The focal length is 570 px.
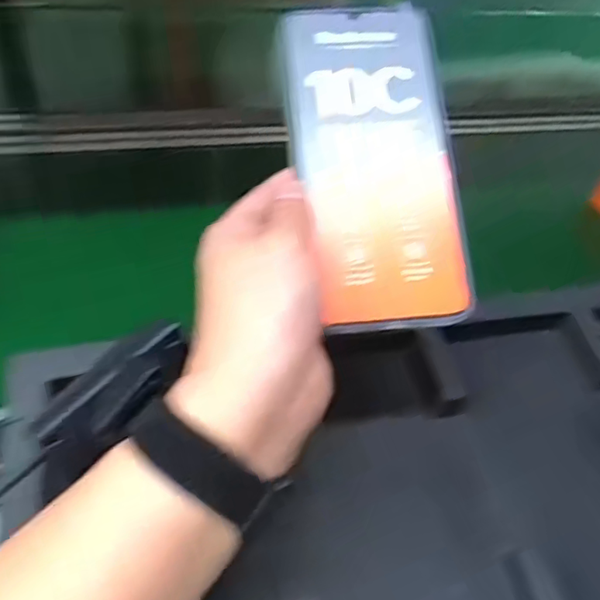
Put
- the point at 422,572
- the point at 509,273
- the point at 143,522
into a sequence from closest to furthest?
the point at 143,522 < the point at 422,572 < the point at 509,273

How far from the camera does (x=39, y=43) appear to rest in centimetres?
119.5

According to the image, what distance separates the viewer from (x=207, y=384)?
0.672ft

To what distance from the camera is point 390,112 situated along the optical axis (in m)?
0.297

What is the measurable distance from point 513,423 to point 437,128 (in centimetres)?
18.9

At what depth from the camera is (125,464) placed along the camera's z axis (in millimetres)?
197

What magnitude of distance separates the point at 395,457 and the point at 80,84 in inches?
47.92

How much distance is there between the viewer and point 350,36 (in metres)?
0.305

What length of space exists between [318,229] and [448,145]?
0.086m

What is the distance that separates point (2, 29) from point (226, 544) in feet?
4.234

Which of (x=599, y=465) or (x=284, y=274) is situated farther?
(x=599, y=465)

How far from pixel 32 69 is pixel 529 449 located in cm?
126.2

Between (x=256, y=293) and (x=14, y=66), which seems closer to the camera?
(x=256, y=293)

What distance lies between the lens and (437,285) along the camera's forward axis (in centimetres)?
27.9

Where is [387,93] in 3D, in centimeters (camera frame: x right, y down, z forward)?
(4.6, -10.8, 30.0)

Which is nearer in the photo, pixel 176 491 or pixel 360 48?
pixel 176 491

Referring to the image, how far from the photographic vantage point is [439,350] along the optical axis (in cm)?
36.2

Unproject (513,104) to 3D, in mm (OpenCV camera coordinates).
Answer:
(610, -559, 1643)

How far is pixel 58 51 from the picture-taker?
121.3cm

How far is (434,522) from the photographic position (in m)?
0.313

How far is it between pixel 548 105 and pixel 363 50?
1415 millimetres

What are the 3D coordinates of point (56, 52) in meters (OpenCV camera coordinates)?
(-0.518, -0.526, 1.214)

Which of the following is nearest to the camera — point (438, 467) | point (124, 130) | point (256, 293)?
point (256, 293)
